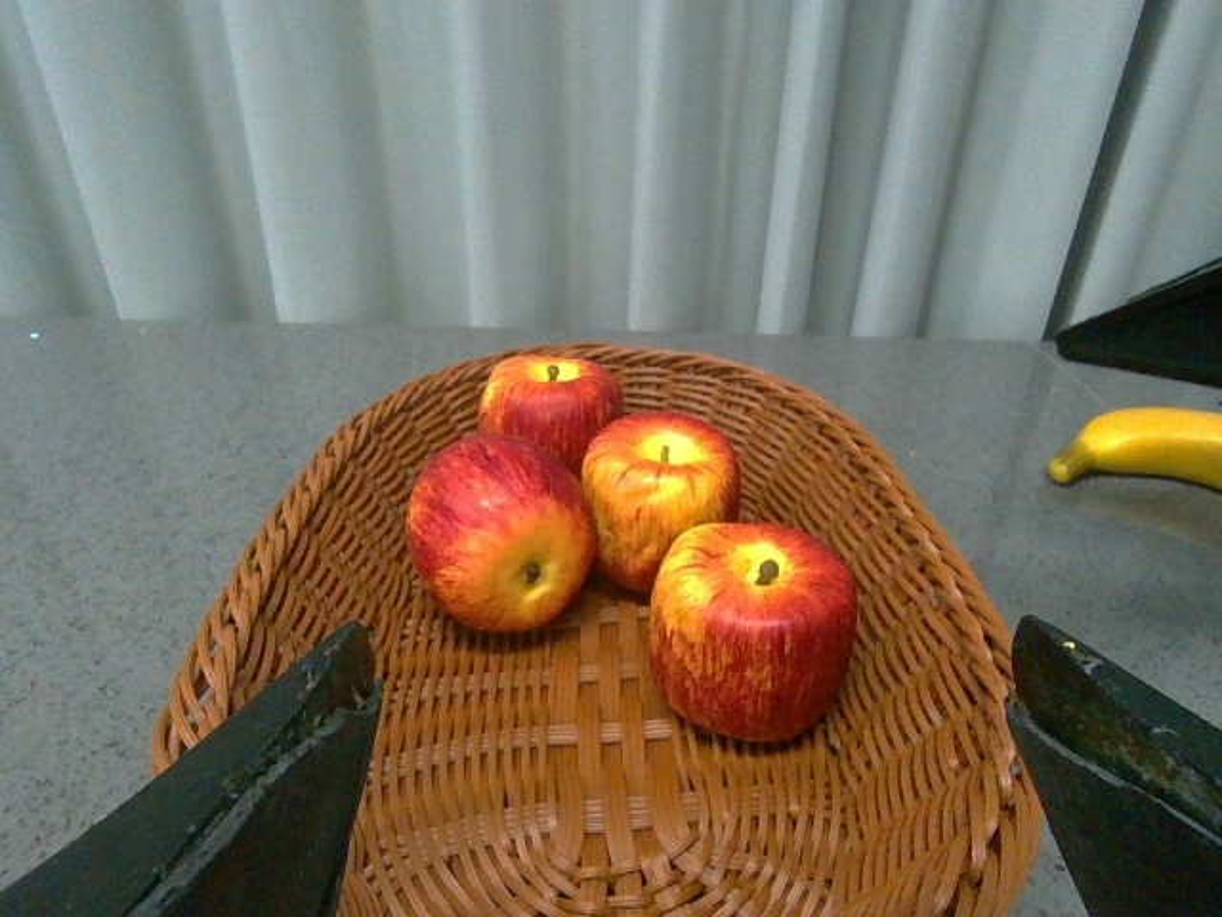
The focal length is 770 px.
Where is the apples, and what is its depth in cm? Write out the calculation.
Location: (755, 619)
Opposite edges: (747, 740), (757, 524)
Size in pixels = sqrt((757 - 747)^2 + (740 - 524)^2) = 216 px
Physical size ≈ 7.1 cm
Distance from the camera = focal length * physical size / size in pixels = 770 * 7.1 / 216 = 25.3 cm
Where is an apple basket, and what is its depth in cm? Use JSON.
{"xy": [611, 805], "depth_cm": 24.0}
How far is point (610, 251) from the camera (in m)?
0.64
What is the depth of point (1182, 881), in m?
0.07
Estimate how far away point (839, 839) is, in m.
0.23
